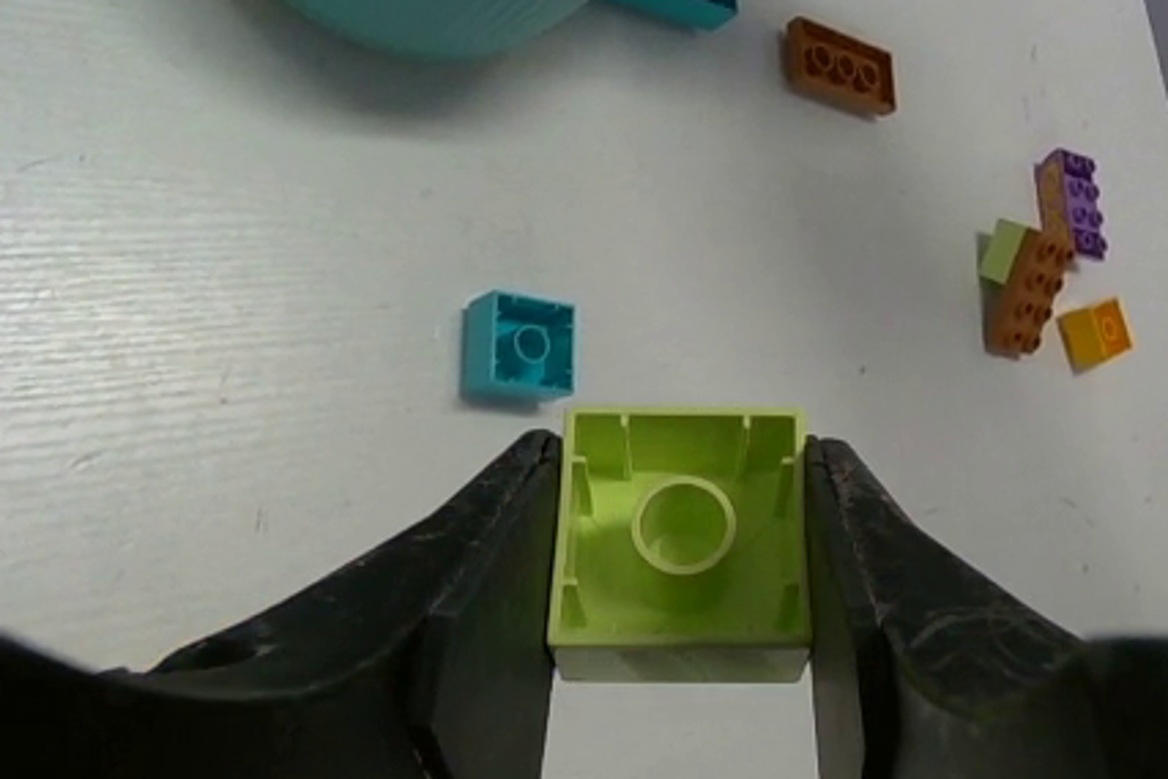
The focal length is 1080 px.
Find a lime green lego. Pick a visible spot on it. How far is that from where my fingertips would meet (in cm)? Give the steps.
Where the fingertips would meet: at (688, 461), depth ~ 14.9 cm
Lime green lego: at (682, 556), depth ~ 14.4 cm
Ahead = object depth - fingertip depth = 14.4 - 14.9 = -0.5 cm
Right of the fingertips ~ -0.1 cm
Down from the fingertips ~ 1.2 cm
Straight-line distance = sqrt(ahead**2 + right**2 + down**2) = sqrt((-0.5)**2 + (-0.1)**2 + 1.2**2) = 1.3 cm
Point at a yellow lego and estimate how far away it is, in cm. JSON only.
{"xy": [1095, 332], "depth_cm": 59.6}
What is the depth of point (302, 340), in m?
0.332
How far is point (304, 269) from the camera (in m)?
0.337
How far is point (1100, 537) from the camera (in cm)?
59.5
